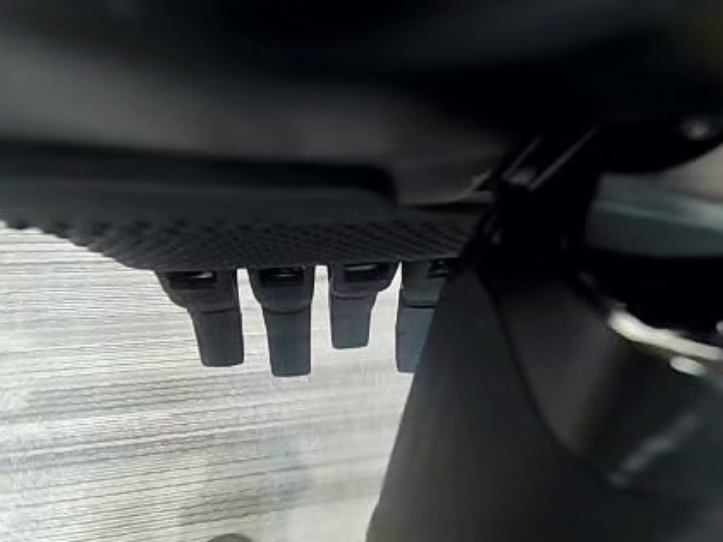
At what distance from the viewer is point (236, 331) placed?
0.526 feet

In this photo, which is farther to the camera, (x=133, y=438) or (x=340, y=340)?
(x=133, y=438)

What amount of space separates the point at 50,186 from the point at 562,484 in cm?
6.5

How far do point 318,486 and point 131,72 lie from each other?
536 millimetres

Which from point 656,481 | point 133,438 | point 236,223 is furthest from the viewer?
point 133,438

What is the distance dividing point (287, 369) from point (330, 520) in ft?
1.285

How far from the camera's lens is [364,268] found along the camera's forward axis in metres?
0.122

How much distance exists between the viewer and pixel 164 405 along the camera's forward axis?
50.7 cm

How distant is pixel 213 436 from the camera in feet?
1.680

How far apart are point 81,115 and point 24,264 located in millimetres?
548

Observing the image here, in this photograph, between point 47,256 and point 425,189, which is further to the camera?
point 47,256

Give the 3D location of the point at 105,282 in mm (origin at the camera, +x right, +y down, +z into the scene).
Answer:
(-261, 12, 521)

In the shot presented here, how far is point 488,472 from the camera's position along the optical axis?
2.37 inches

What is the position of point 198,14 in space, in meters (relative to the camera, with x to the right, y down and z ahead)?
(-0.014, -0.021, 0.045)

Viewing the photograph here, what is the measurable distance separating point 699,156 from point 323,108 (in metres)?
0.037

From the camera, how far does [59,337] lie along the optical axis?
1.632 ft

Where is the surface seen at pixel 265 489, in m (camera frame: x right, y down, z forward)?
(-0.099, 0.224, 0.512)

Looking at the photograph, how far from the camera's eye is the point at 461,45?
48 mm

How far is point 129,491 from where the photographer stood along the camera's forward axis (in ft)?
1.580

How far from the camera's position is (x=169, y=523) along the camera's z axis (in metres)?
0.486

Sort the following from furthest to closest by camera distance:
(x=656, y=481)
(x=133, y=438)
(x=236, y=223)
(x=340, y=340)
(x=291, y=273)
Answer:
(x=133, y=438), (x=340, y=340), (x=291, y=273), (x=236, y=223), (x=656, y=481)

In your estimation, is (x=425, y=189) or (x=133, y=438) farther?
(x=133, y=438)
